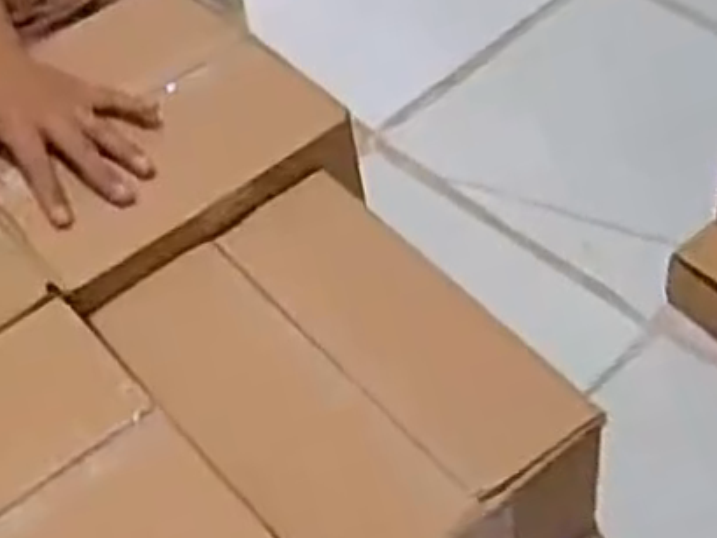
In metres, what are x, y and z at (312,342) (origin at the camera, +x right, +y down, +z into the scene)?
(-0.028, 0.045, 0.711)

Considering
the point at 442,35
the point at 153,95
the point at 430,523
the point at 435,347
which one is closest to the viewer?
the point at 430,523

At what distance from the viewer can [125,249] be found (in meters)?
0.752

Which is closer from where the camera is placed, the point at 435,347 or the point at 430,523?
the point at 430,523

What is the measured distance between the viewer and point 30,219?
0.767 metres

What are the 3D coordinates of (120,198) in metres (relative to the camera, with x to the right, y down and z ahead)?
(-0.153, -0.044, 0.765)

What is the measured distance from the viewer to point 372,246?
0.740 metres

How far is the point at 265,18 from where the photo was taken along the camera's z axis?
1242mm

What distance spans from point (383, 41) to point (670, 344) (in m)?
0.516

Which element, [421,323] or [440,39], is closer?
[421,323]

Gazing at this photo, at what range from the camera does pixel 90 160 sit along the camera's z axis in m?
0.777

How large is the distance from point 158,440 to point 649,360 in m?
0.380

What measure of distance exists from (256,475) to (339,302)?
12.3cm

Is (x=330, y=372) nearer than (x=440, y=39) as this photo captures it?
Yes

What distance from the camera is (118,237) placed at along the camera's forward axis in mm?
756

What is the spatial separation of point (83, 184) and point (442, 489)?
0.317 metres

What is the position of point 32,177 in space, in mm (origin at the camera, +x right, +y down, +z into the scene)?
(-212, -58, 776)

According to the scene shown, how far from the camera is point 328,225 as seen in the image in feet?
2.472

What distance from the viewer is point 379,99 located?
1241 mm

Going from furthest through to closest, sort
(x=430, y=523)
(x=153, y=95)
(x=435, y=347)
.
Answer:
(x=153, y=95) → (x=435, y=347) → (x=430, y=523)

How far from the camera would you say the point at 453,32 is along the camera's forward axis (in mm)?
1202

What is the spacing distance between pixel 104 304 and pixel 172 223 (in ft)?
0.223

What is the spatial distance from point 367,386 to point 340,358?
0.087 feet
